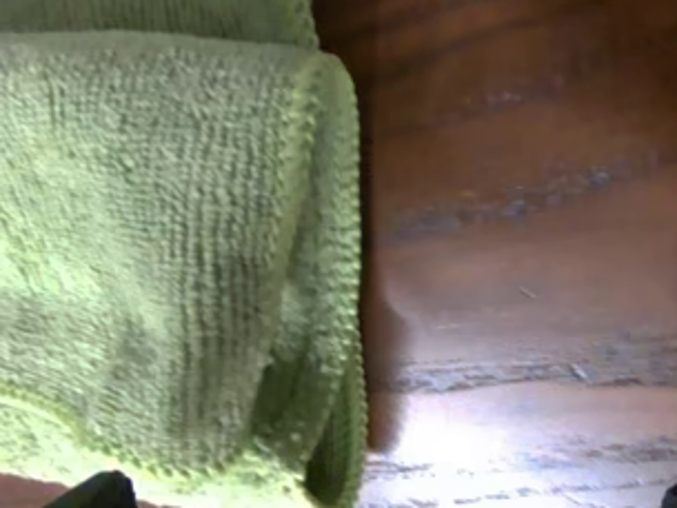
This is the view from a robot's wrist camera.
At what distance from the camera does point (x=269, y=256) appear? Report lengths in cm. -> About 11.0 centimeters.
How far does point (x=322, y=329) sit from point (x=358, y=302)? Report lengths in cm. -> The distance is about 1.2 centimeters.
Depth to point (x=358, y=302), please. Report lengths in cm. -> It's about 13.6 centimeters away.
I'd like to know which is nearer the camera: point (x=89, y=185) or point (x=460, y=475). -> The nearer one is point (x=89, y=185).
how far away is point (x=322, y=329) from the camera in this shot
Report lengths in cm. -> It's 12.7 centimeters away.
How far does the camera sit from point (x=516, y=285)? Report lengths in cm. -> Estimated at 12.3 centimeters.
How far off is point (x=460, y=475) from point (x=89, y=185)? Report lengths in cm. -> About 8.5 centimeters, straight-line.
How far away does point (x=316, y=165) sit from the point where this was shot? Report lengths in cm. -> 11.5 centimeters, roughly.
